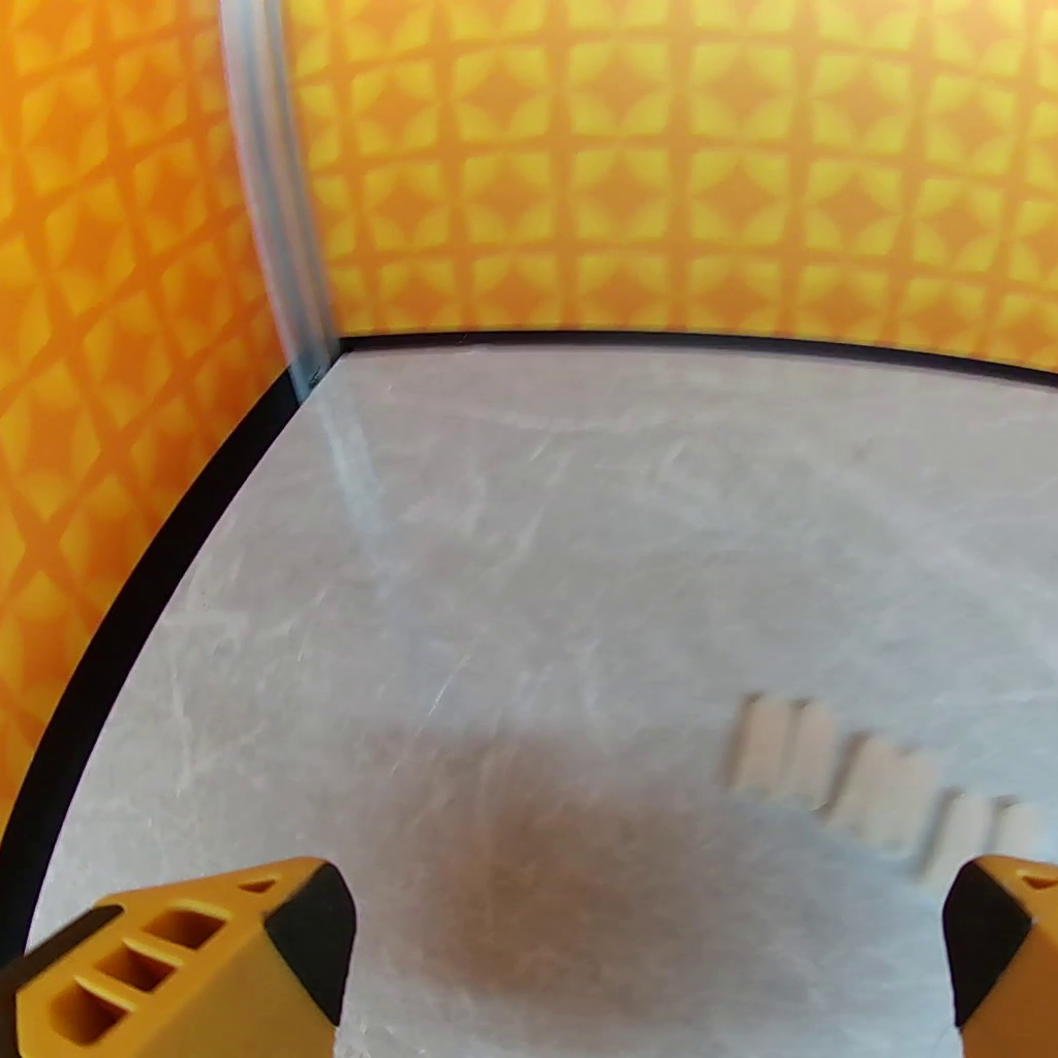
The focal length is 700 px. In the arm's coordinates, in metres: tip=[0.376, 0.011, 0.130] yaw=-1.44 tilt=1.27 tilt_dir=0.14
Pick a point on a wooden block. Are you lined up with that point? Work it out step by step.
Wooden block: pixel (812, 754)
Where the gripper would land, going straight down: (617, 999)
Gap right in the image ≈ 0.071 m
Gap up in the image ≈ 0.080 m
Image right, in the arm's axes = (cos(yaw), sin(yaw)) = (cos(-1.44), sin(-1.44)) = (0.130, -0.991)
Image up, in the arm's axes = (-sin(yaw), cos(yaw)) = (0.991, 0.130)
Move = gap right × image right + gap up × image up = 0.071 × (0.130, -0.991) + 0.080 × (0.991, 0.130) = (0.089, -0.060) m
New position = tip + move = (0.376, 0.011) + (0.089, -0.060) = (0.465, -0.049) m
Length of the move = √(0.089² + (-0.060)²) = 0.107 m
Lined up (within 0.02 m)? 0.107 ≥ 0.02, so no
